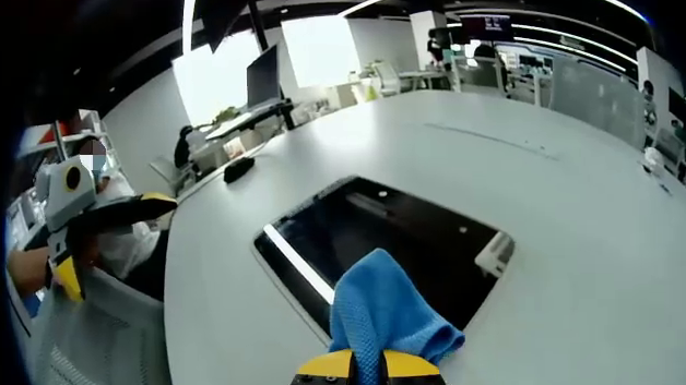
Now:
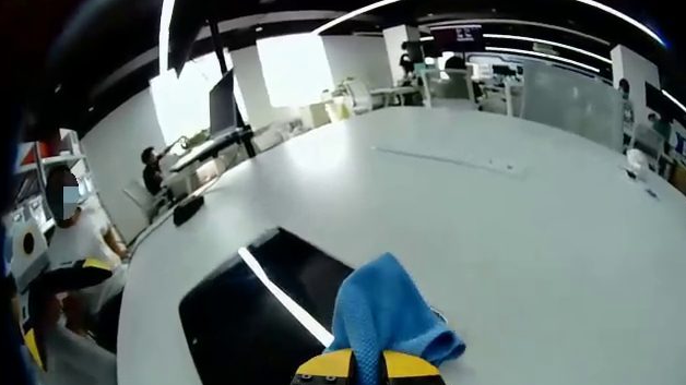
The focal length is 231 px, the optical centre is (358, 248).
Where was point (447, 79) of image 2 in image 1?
[475, 66]
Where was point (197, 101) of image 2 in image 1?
[226, 79]
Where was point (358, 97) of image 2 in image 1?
[387, 80]
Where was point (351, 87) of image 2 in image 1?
[379, 70]
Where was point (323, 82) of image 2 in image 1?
[350, 64]
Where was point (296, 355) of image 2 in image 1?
hidden
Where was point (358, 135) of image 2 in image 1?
[401, 112]
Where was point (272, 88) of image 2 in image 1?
[298, 69]
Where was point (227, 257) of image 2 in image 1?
[298, 202]
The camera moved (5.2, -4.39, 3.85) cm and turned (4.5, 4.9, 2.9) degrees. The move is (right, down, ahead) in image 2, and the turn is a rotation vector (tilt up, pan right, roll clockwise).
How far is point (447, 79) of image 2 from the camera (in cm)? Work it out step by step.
Match in image 1: (475, 66)
Lens distortion: too large to triangulate
Depth by eye ~ 146.2 cm
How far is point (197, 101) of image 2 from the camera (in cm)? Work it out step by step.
Match in image 1: (226, 79)
Lens distortion: too large to triangulate
Depth by eye ~ 276.0 cm
